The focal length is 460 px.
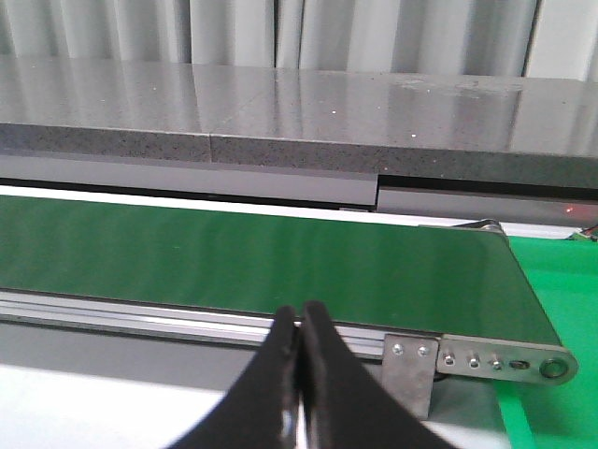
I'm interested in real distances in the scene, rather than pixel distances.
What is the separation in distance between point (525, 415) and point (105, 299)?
0.302 meters

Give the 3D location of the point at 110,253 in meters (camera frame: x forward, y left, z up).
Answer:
(0.375, 0.150, -0.033)

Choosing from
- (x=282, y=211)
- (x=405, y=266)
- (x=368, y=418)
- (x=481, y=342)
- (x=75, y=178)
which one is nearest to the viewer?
(x=368, y=418)

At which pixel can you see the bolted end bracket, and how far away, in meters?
[505,359], 0.286 meters

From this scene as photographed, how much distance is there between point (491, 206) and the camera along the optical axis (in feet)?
1.969

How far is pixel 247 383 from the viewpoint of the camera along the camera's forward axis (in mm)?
78

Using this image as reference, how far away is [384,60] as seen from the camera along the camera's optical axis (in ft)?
3.807

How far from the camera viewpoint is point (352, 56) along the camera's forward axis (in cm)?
119.0

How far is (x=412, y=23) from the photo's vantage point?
44.61 inches

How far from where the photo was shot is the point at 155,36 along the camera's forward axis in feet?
4.050

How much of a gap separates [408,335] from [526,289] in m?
0.110

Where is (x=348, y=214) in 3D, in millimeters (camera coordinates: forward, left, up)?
(618, -71, -1)

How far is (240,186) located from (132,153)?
0.151 m

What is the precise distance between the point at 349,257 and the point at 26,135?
51.0 cm

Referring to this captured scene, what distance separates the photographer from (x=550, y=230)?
579 millimetres

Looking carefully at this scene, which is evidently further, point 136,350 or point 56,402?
point 136,350

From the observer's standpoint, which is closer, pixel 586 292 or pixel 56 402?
pixel 56 402

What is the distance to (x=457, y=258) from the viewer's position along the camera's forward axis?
37.9cm
